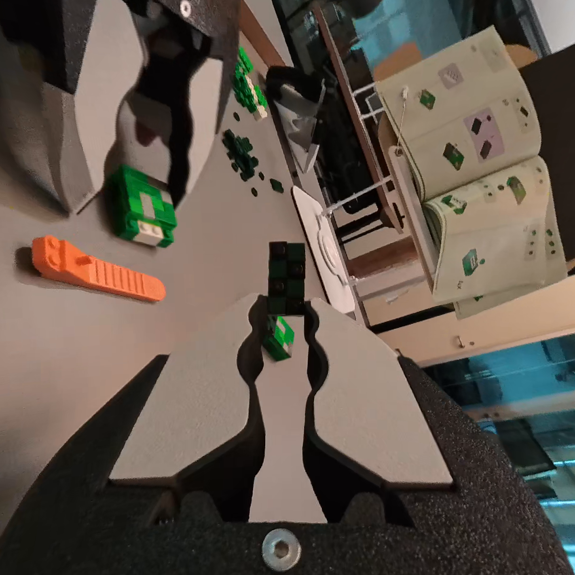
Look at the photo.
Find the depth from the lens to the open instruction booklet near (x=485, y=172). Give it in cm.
50.0
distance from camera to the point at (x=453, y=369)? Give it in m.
3.708
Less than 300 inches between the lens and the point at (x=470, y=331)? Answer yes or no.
Yes.
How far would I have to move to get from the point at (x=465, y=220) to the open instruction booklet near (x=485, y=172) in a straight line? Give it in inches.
3.6
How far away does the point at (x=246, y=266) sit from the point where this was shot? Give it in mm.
325
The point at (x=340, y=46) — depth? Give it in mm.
4519
